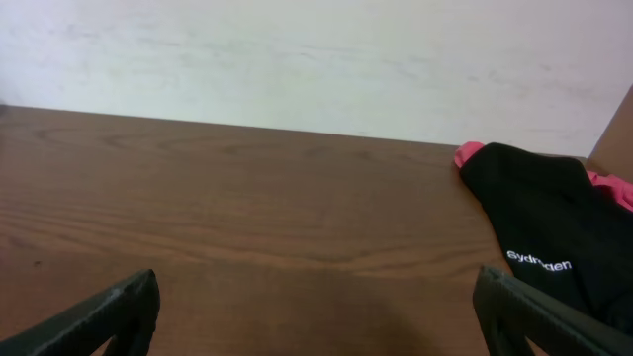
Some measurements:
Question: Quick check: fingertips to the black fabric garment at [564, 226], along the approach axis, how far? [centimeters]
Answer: 24.9 centimeters

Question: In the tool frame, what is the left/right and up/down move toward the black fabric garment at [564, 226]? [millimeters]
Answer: Right 296 millimeters, then down 140 millimeters

